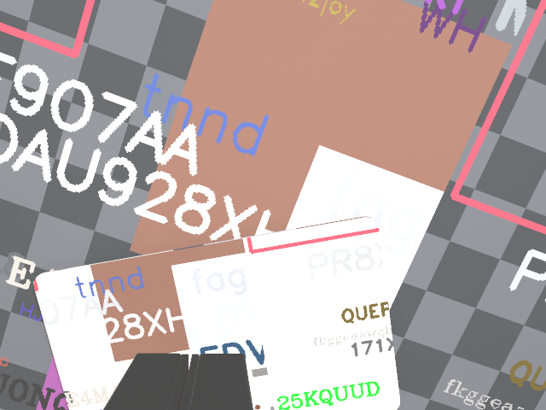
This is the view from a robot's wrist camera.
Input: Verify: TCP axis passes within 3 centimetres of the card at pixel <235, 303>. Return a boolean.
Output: true
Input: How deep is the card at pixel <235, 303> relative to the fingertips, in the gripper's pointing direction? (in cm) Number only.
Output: 2.9
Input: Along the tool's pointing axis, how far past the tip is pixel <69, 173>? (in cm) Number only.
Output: 2.8
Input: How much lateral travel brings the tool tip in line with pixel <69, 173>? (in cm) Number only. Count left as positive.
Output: 3.1
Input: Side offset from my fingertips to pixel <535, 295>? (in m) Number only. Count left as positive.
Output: -0.084
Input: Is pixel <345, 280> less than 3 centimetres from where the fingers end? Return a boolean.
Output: false
